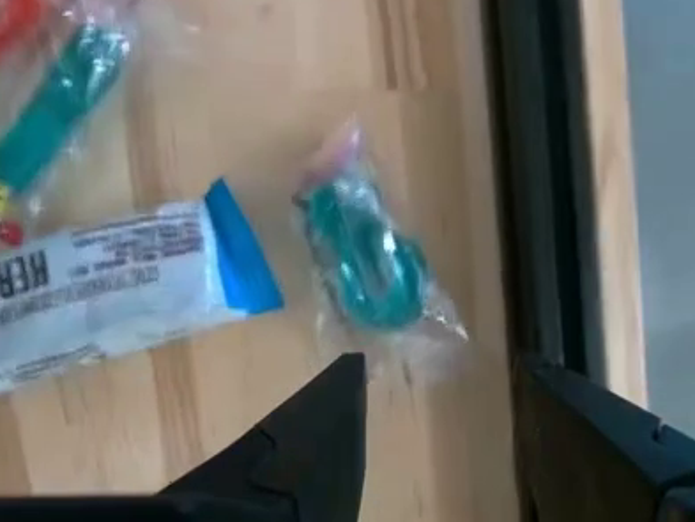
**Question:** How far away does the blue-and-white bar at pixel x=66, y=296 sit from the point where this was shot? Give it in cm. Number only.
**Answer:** 12.8

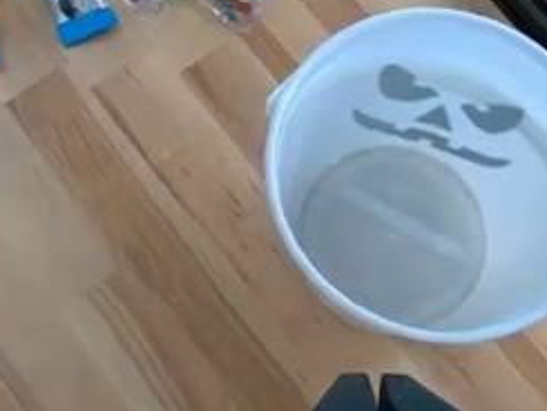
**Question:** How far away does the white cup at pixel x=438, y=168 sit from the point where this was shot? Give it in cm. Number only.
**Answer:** 42.1

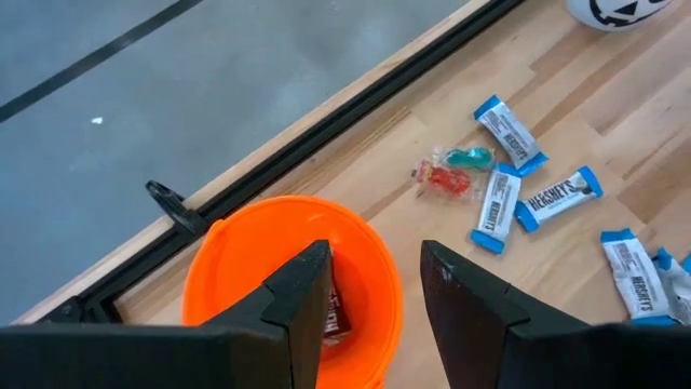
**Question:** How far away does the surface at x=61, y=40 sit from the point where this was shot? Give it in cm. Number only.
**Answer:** 155.4

